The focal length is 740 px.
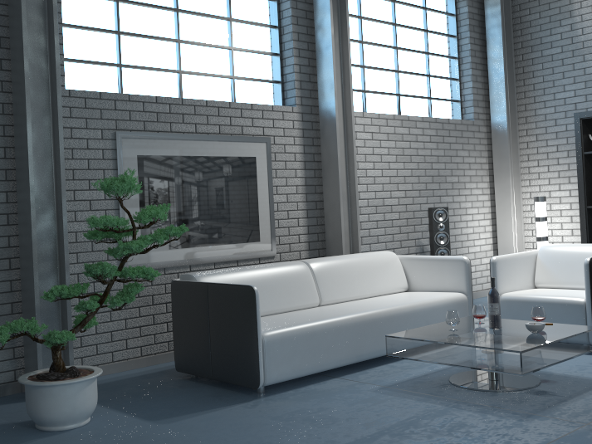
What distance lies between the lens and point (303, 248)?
651 centimetres

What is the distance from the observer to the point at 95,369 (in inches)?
158

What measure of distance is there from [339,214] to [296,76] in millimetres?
1280

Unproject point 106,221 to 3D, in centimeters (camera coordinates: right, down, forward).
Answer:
(-99, 0, 381)

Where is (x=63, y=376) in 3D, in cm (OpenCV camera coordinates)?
(-122, 81, 385)

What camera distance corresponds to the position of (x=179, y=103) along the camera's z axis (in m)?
5.63

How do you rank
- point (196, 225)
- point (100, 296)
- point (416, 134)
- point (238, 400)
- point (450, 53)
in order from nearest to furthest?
point (100, 296)
point (238, 400)
point (196, 225)
point (416, 134)
point (450, 53)

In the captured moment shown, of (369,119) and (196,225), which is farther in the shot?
(369,119)

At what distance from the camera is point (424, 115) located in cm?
812

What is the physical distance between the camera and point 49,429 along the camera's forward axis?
382 centimetres

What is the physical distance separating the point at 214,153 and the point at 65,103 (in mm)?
1300

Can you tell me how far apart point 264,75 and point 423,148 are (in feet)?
6.90

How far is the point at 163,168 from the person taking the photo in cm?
549

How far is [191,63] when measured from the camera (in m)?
5.96

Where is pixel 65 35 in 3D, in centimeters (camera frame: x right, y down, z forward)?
(-166, -134, 519)

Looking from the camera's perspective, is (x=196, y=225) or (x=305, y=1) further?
(x=305, y=1)

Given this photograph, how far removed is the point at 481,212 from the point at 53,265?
5.31 meters

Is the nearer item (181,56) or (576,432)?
(576,432)

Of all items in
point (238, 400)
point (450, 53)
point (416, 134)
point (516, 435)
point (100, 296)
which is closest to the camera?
point (516, 435)

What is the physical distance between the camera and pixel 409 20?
314 inches

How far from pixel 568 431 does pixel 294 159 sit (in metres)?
3.56

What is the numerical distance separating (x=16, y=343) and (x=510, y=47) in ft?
20.8

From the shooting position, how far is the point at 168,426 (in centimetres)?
382
